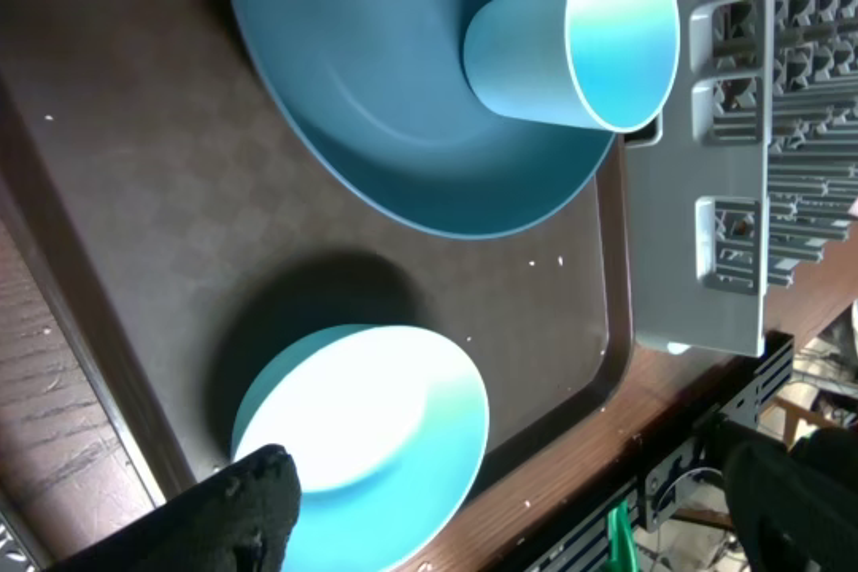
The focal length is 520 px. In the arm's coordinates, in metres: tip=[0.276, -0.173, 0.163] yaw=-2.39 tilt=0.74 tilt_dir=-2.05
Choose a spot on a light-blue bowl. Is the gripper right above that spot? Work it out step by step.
Light-blue bowl: pixel (371, 518)
Going straight down, the gripper lands at: (246, 295)
Gap right in the picture ≈ 0.042 m
Gap up in the picture ≈ -0.119 m
Picture right, in the arm's axes = (cos(yaw), sin(yaw)) = (cos(-2.39), sin(-2.39)) = (-0.731, -0.683)
Picture up, in the arm's axes = (-sin(yaw), cos(yaw)) = (0.683, -0.731)
Move = gap right × picture right + gap up × picture up = 0.042 × (-0.731, -0.683) + (-0.119) × (0.683, -0.731) = (-0.112, 0.058) m
New position = tip + move = (0.276, -0.173) + (-0.112, 0.058) = (0.164, -0.115) m
Distance to move = √((-0.112)² + 0.058²) = 0.126 m
Lined up (within 0.02 m)? 0.126 ≥ 0.02, so no
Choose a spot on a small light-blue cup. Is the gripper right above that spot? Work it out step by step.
Small light-blue cup: pixel (569, 57)
Going straight down, the gripper lands at: (246, 295)
Gap right in the picture ≈ 0.100 m
Gap up in the picture ≈ 0.095 m
Picture right, in the arm's axes = (cos(yaw), sin(yaw)) = (cos(-2.39), sin(-2.39)) = (-0.731, -0.683)
Picture up, in the arm's axes = (-sin(yaw), cos(yaw)) = (0.683, -0.731)
Move = gap right × picture right + gap up × picture up = 0.100 × (-0.731, -0.683) + 0.095 × (0.683, -0.731) = (-0.008, -0.138) m
New position = tip + move = (0.276, -0.173) + (-0.008, -0.138) = (0.268, -0.311) m
Distance to move = √((-0.008)² + (-0.138)²) = 0.138 m
Lined up (within 0.02 m)? 0.138 ≥ 0.02, so no
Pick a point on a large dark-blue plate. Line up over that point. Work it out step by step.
Large dark-blue plate: pixel (466, 172)
Going straight down, the gripper lands at: (246, 295)
Gap right in the picture ≈ 0.111 m
Gap up in the picture ≈ 0.051 m
Picture right, in the arm's axes = (cos(yaw), sin(yaw)) = (cos(-2.39), sin(-2.39)) = (-0.731, -0.683)
Picture up, in the arm's axes = (-sin(yaw), cos(yaw)) = (0.683, -0.731)
Move = gap right × picture right + gap up × picture up = 0.111 × (-0.731, -0.683) + 0.051 × (0.683, -0.731) = (-0.046, -0.113) m
New position = tip + move = (0.276, -0.173) + (-0.046, -0.113) = (0.230, -0.286) m
Distance to move = √((-0.046)² + (-0.113)²) = 0.122 m
Lined up to begin with (within 0.02 m)? 0.122 ≥ 0.02, so no
